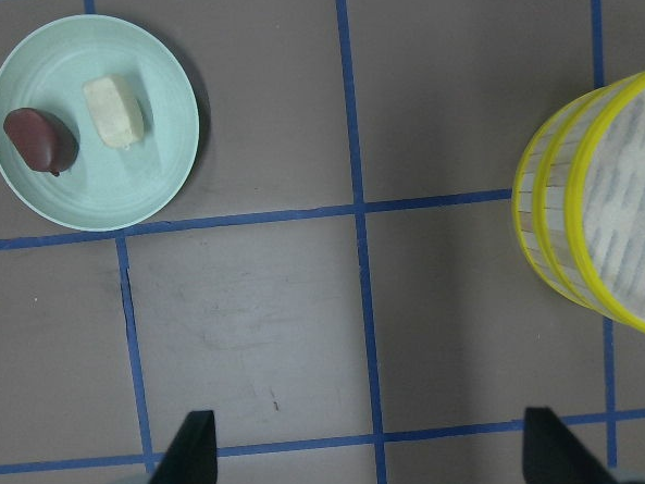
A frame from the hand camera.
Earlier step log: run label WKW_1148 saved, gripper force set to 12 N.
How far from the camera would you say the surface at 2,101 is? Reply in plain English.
The camera is 478 mm from the surface at 2,101.
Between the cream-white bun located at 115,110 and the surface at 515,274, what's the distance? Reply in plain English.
Approximately 410 mm.
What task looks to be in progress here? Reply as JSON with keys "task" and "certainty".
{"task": "picking up or placing small food-like items on a plate", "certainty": "low"}
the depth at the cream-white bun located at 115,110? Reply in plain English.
It's roughly 451 mm from the lens.
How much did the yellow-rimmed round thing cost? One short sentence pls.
I can't tell its price from the photo.
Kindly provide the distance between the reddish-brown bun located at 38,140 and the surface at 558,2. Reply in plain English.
It comes to 504 mm.
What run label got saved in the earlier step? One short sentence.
The saved run label was WKW_1148.
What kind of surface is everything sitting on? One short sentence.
It's a flat grey surface marked with a grid of blue lines.
